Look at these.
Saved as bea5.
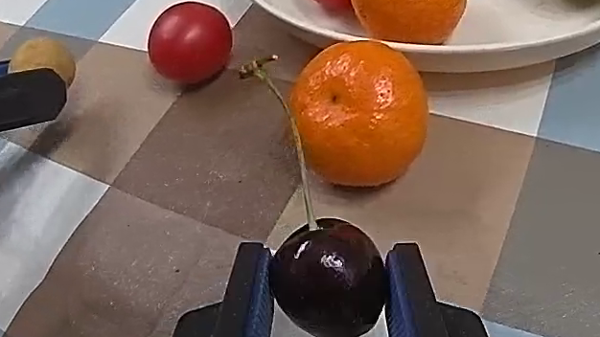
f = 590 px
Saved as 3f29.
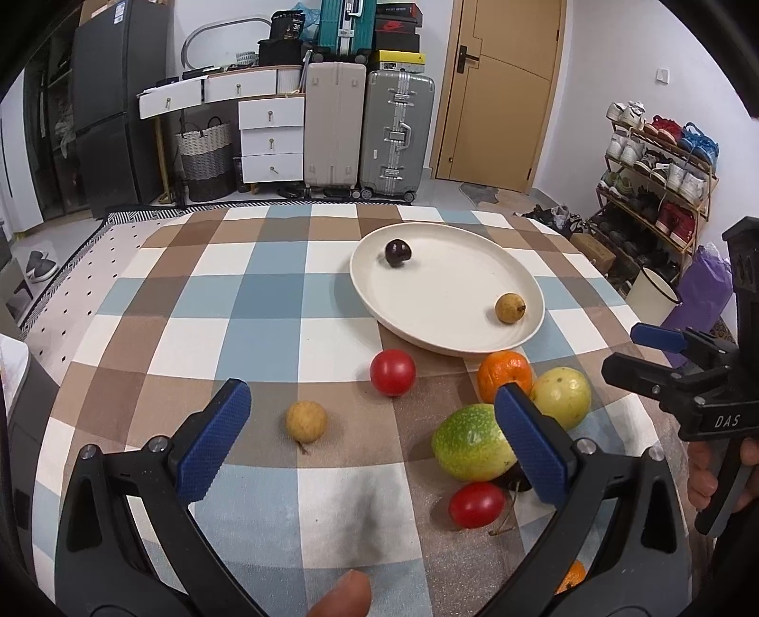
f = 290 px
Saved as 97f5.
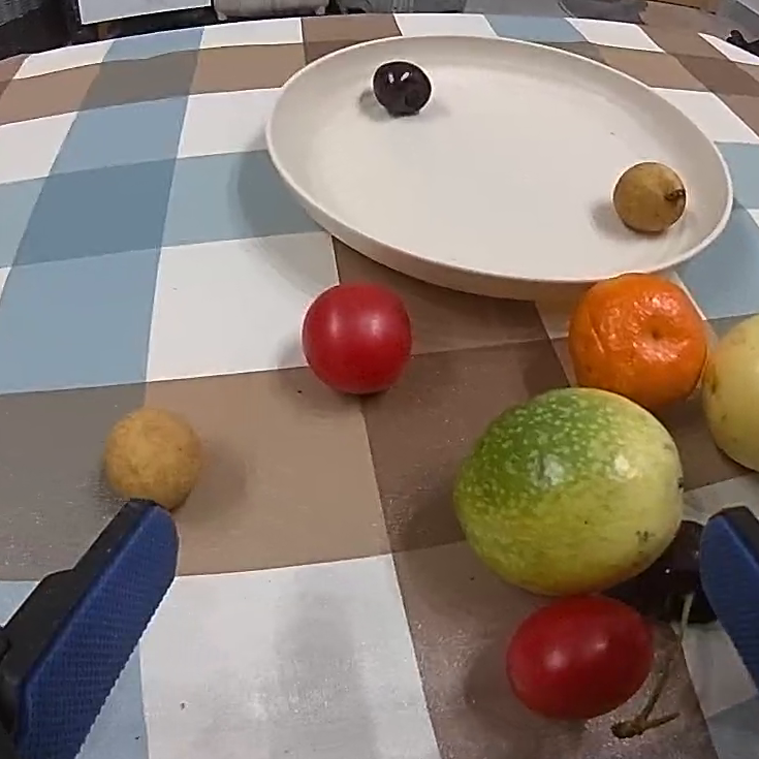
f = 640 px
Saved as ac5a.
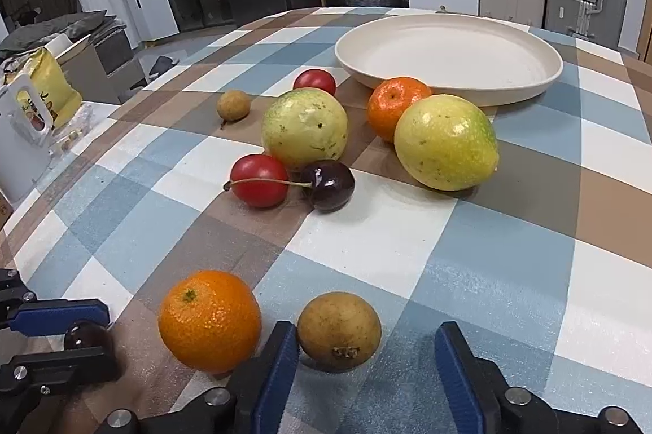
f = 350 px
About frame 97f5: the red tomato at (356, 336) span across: 0.030 meters.
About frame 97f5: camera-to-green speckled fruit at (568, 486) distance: 0.120 meters.
